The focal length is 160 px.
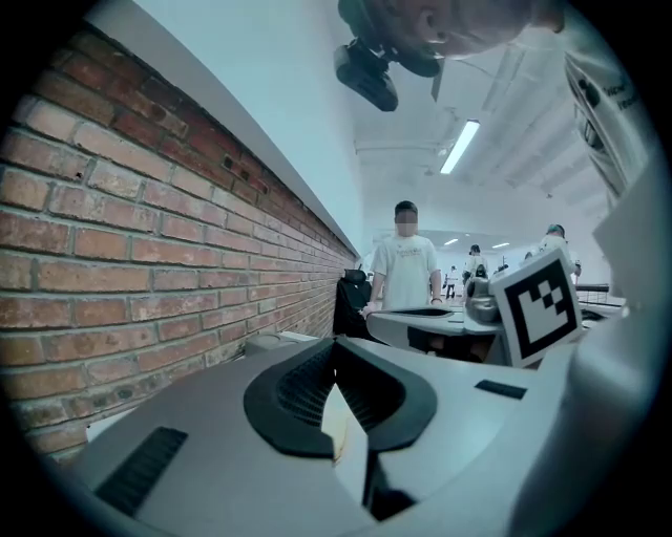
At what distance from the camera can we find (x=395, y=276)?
1.14 metres

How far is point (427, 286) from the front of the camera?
1.11 metres

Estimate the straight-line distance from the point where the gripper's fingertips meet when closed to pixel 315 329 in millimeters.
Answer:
1178

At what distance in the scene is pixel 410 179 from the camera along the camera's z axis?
2972 mm

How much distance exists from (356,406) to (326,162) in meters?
1.00

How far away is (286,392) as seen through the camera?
6.2 cm

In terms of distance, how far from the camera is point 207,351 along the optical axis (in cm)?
33.4

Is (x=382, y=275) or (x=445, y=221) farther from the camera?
(x=445, y=221)

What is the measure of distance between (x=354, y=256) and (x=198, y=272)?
2895 mm

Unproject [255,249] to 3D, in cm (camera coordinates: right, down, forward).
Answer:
(-29.1, -6.1, 53.4)

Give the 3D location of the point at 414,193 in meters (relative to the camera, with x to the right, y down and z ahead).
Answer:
(1.825, -1.696, 3.289)

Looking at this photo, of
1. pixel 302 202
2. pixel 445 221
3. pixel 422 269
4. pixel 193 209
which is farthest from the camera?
pixel 445 221

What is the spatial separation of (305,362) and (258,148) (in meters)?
0.55

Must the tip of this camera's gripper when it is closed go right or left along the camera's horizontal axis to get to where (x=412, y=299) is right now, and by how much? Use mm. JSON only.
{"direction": "right", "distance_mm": 554}

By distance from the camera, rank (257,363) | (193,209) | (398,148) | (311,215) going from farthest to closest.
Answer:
(398,148) > (311,215) > (193,209) > (257,363)

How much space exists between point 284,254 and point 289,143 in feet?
1.52

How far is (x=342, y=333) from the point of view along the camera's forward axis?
5.626 ft

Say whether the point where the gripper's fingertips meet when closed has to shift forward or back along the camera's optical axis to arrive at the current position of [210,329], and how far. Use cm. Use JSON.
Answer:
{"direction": "forward", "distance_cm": 24.3}

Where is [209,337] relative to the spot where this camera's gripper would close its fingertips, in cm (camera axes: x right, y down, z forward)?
(-35.8, 14.5, 23.7)

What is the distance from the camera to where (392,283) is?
1151 mm

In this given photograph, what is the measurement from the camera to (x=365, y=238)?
361.6 cm

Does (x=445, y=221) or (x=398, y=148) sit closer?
(x=398, y=148)

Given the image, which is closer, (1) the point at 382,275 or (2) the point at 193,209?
(2) the point at 193,209

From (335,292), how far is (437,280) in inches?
42.16

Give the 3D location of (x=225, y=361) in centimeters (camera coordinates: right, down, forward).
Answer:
(-34.6, 29.9, 38.9)

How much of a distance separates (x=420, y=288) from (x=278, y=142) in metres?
1.19

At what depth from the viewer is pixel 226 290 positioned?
414mm
